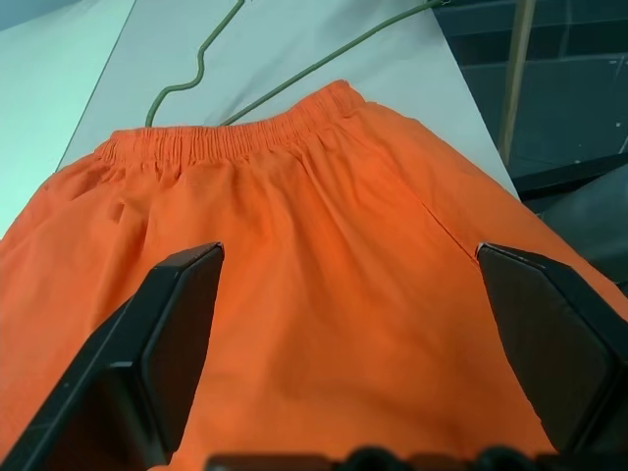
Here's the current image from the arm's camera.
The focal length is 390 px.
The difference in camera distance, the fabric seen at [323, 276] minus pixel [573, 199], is -17.5 cm.
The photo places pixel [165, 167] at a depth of 29.7 cm.
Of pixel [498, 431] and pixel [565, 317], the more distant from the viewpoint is pixel [498, 431].
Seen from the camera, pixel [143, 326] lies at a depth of 6.6 cm.
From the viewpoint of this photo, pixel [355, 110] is 26.7 cm away.
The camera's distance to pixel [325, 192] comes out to 23.9 cm.
